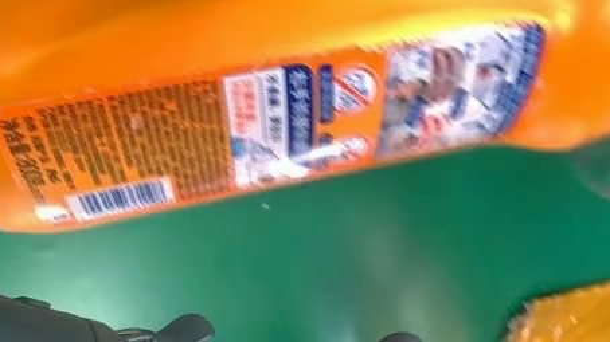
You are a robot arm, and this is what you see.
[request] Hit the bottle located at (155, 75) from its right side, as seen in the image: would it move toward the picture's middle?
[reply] No
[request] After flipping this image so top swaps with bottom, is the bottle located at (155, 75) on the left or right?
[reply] Left
